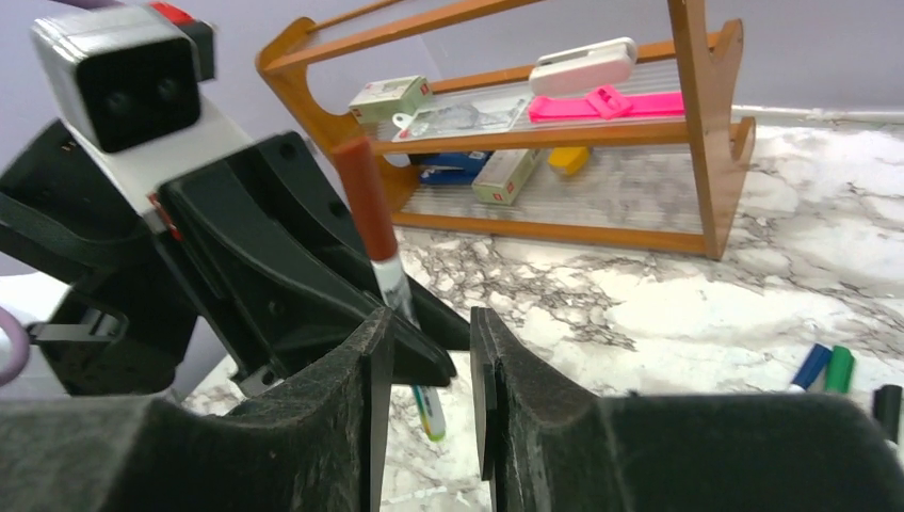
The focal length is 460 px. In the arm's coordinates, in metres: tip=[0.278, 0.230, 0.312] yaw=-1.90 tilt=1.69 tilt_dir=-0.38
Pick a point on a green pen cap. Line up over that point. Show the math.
Green pen cap: pixel (839, 370)
Going straight down, the gripper lands: below the image
Gap right in the image ≈ 0.188 m
Gap up in the image ≈ 0.093 m
Image right, in the arm's axes = (cos(yaw), sin(yaw)) = (cos(-1.90), sin(-1.90)) = (-0.323, -0.946)
Image up, in the arm's axes = (-sin(yaw), cos(yaw)) = (0.946, -0.323)
Move = gap right * image right + gap up * image up = 0.188 * (-0.323, -0.946) + 0.093 * (0.946, -0.323) = (0.027, -0.208) m
Target = tip + move = (0.278, 0.230) + (0.027, -0.208) = (0.305, 0.022) m
Distance to move = sqrt(0.027^2 + (-0.208)^2) = 0.210 m
Lined up before the move (within 0.02 m)? 0.210 >= 0.02, so no
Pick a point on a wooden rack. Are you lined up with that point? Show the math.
Wooden rack: pixel (705, 52)
Going straight down, the gripper lands: below the image
Gap right in the image ≈ 0.168 m
Gap up in the image ≈ 0.237 m
Image right, in the arm's axes = (cos(yaw), sin(yaw)) = (cos(-1.90), sin(-1.90)) = (-0.323, -0.946)
Image up, in the arm's axes = (-sin(yaw), cos(yaw)) = (0.946, -0.323)
Move = gap right * image right + gap up * image up = 0.168 * (-0.323, -0.946) + 0.237 * (0.946, -0.323) = (0.170, -0.235) m
Target = tip + move = (0.278, 0.230) + (0.170, -0.235) = (0.448, -0.005) m
Distance to move = sqrt(0.170^2 + (-0.235)^2) = 0.290 m
Lined up (within 0.02 m)? 0.290 >= 0.02, so no
